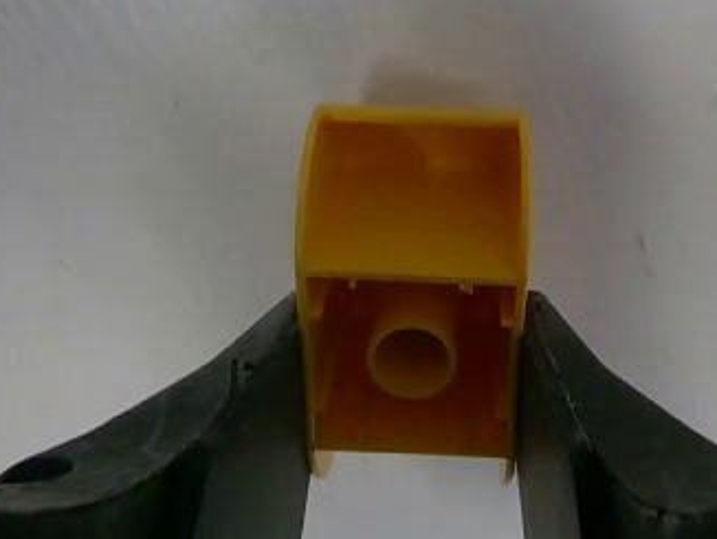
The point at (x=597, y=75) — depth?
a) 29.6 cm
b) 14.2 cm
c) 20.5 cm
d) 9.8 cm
b)

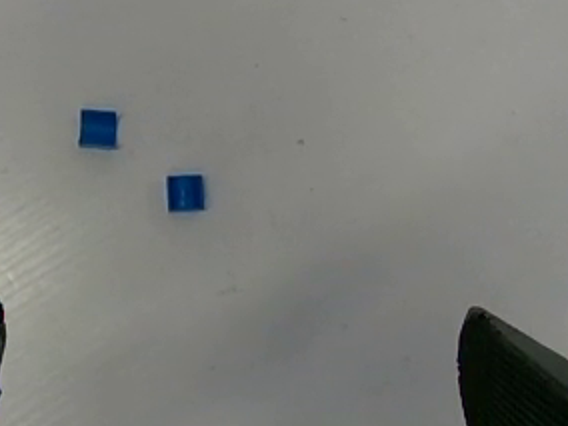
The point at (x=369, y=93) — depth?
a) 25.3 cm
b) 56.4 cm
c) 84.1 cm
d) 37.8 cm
d)

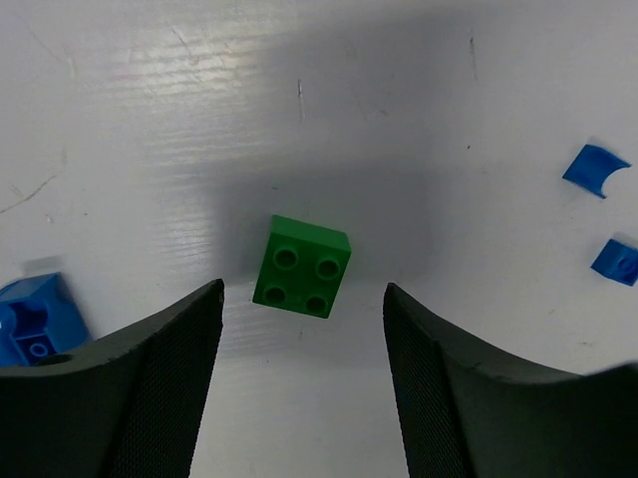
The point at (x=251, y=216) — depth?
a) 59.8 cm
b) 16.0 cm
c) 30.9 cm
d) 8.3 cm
b)

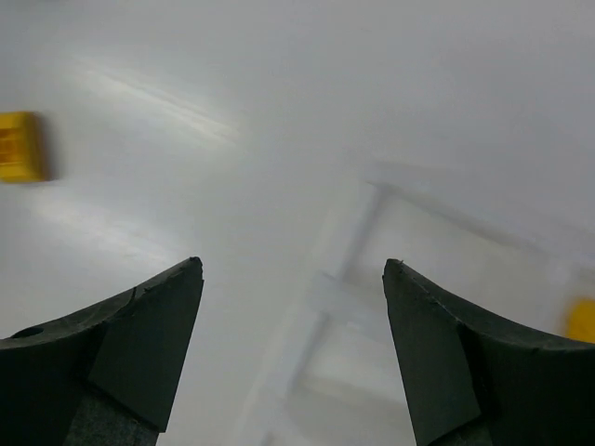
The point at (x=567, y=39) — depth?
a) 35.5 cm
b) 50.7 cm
a)

